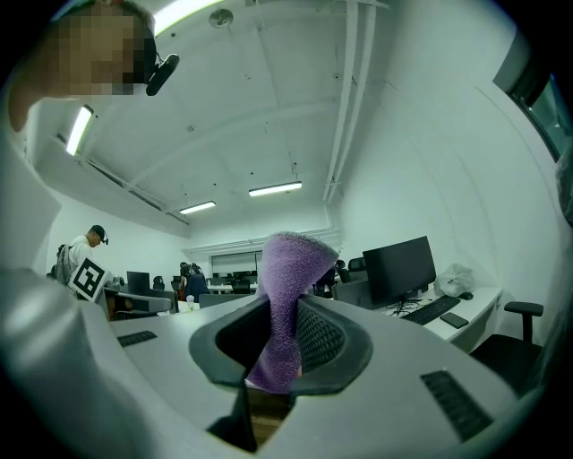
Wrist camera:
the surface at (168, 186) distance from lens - 10 ft
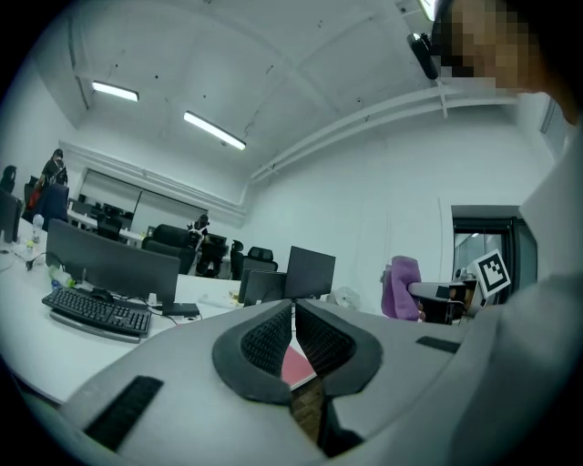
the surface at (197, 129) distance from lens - 7 ft
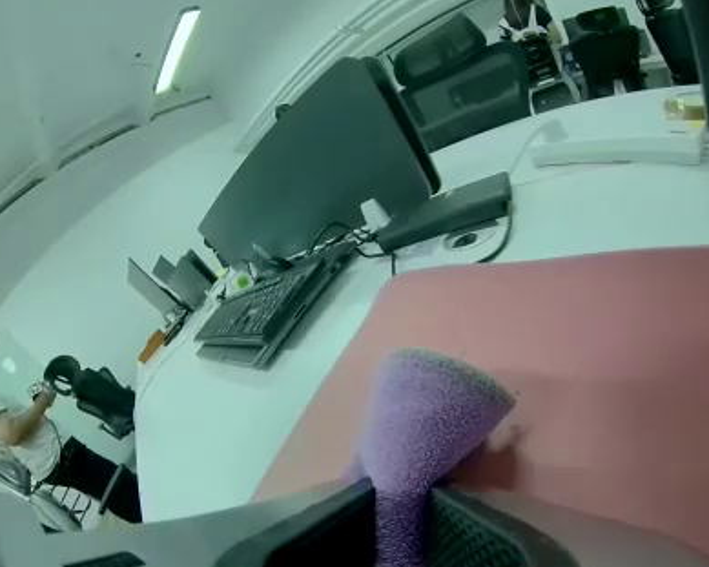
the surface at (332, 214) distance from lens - 2 ft
